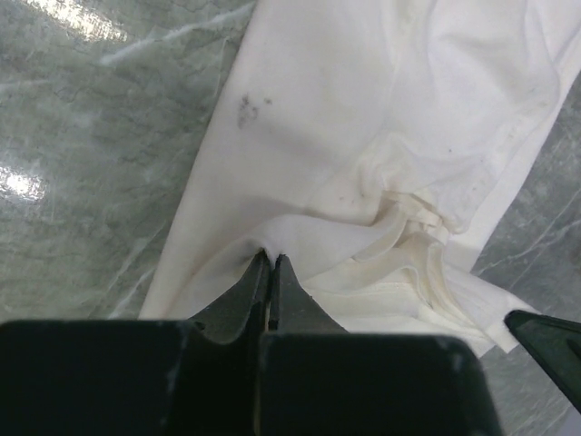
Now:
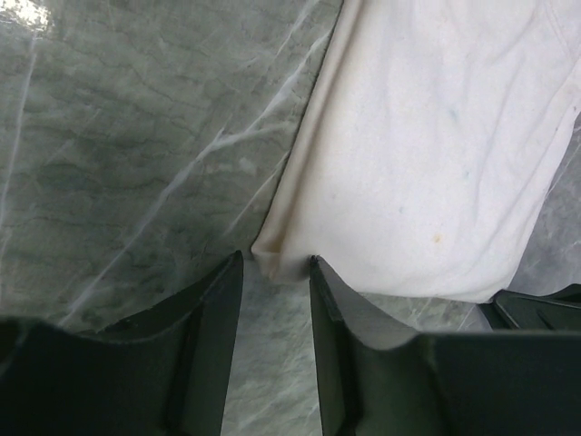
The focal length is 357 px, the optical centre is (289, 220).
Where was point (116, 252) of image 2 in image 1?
out of view
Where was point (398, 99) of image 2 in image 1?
hidden
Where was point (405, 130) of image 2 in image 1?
hidden
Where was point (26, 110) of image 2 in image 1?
out of view
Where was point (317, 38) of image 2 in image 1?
[144, 272]
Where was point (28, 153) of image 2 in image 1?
out of view
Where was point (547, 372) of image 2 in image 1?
on the gripper
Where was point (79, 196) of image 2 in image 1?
out of view
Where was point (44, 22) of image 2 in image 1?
out of view
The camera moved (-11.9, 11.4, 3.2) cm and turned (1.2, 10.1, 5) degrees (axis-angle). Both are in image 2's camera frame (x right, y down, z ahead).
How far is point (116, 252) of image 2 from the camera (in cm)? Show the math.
In image 1: out of view, so can't triangulate
Depth ≈ 12.2 cm
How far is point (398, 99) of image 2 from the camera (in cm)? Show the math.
In image 1: hidden, so can't triangulate
Depth ≈ 16.4 cm
